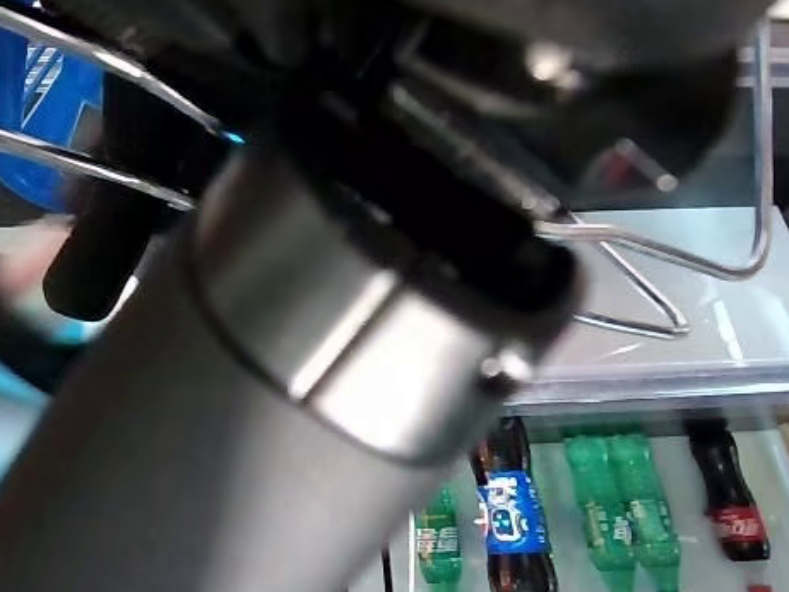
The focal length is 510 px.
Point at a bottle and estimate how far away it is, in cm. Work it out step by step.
Position in the image: (519, 560)
Endpoints: (488, 549), (546, 537)
Size in pixels = sqrt((546 - 488)^2 + (549 - 537)^2) = 59 px
Physical size: about 5.7 cm
Distance from the camera = focal length * physical size / size in pixels = 510 * 5.7 / 59 = 49.3 cm
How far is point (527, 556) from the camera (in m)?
0.48
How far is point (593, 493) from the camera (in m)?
0.68
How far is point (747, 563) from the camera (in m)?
0.69
